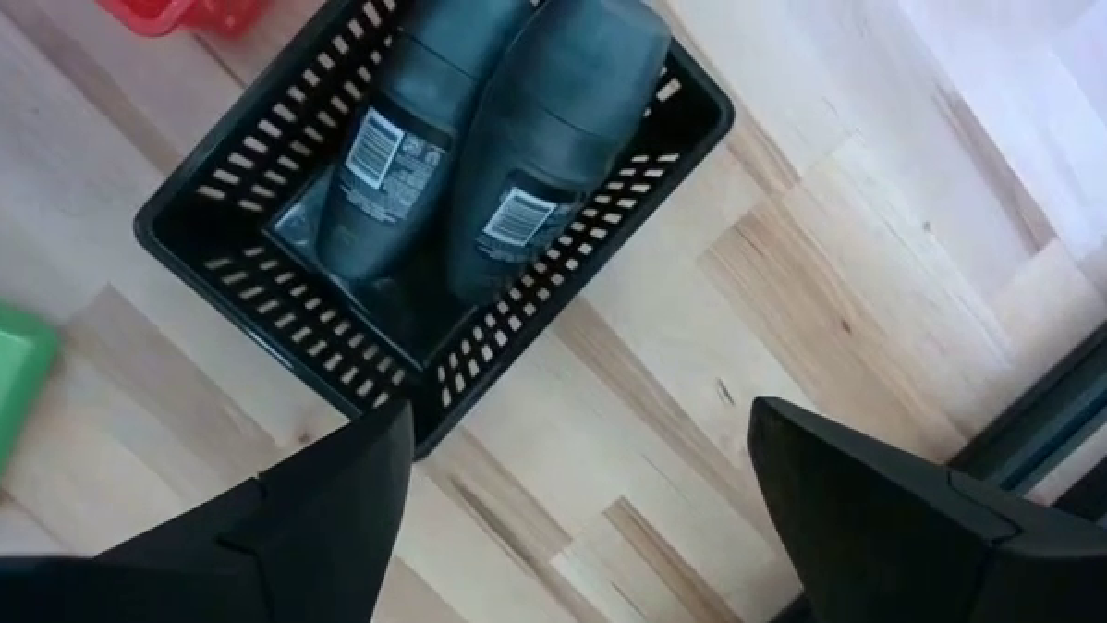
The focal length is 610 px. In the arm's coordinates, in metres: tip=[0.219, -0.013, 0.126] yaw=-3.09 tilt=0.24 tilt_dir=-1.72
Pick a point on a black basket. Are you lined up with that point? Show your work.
Black basket: pixel (230, 230)
Where the gripper would land: (547, 333)
Error right in the picture ≈ -0.112 m
Error up in the picture ≈ 0.040 m
Picture right, in the arm's axes = (cos(yaw), sin(yaw)) = (cos(-3.09), sin(-3.09)) = (-0.999, -0.052)
Picture up, in the arm's axes = (-sin(yaw), cos(yaw)) = (0.052, -0.999)
Move = error right * picture right + error up * picture up = -0.112 * (-0.999, -0.052) + 0.040 * (0.052, -0.999) = (0.114, -0.034) m
Target = tip + move = (0.219, -0.013) + (0.114, -0.034) = (0.333, -0.047) m
Length of the move = sqrt(0.114^2 + (-0.034)^2) = 0.119 m
Lined up (within 0.02 m)? 0.119 >= 0.02, so no
